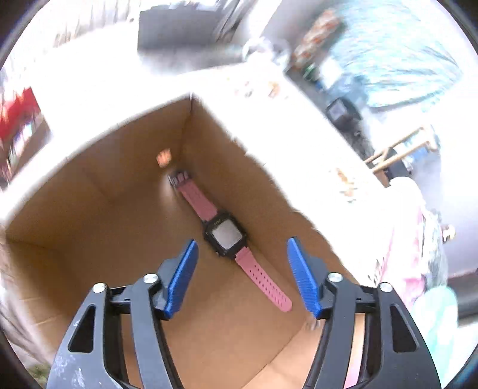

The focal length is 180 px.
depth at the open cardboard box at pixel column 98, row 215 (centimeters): 16.6
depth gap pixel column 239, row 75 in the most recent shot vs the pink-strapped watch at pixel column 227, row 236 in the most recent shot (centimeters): 15.7
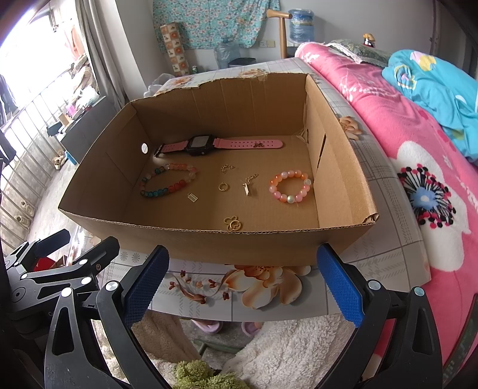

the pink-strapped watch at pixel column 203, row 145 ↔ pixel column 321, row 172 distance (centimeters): 17.8
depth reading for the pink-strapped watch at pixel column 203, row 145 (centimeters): 27.1
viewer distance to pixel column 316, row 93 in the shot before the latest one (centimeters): 146.5
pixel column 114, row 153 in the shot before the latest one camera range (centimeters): 13.1
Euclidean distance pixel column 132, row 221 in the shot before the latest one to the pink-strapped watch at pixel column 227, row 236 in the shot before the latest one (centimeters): 11.3
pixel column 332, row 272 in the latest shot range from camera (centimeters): 8.5
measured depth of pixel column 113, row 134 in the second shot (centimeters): 20.2
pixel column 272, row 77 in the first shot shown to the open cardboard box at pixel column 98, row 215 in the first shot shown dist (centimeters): 49.2
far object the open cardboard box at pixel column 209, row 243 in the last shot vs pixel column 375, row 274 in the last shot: pixel column 375, row 274 in the last shot
